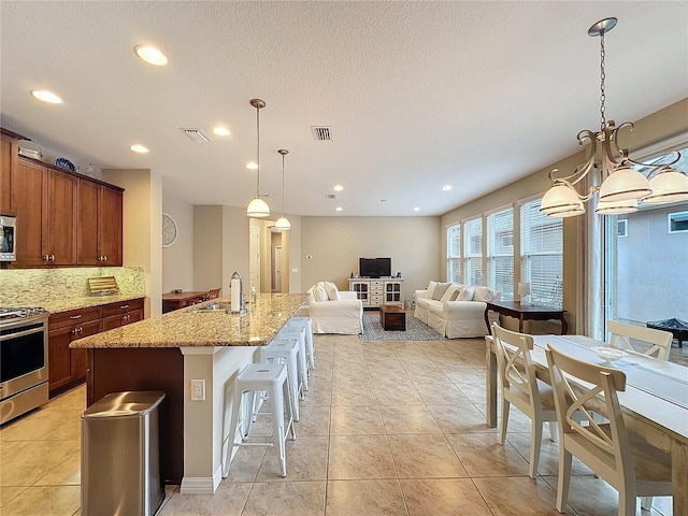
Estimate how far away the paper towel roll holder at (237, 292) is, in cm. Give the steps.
Edges: (236, 271), (237, 313)
Real span ≈ 36.8 cm
Span in the image = √((237 - 236)² + (313 - 271)²) = 42 px
Focal length ≈ 310 px
Distance from the camera = focal length · real span / span in the image = 310 · 36.8 / 42 = 271.6 cm
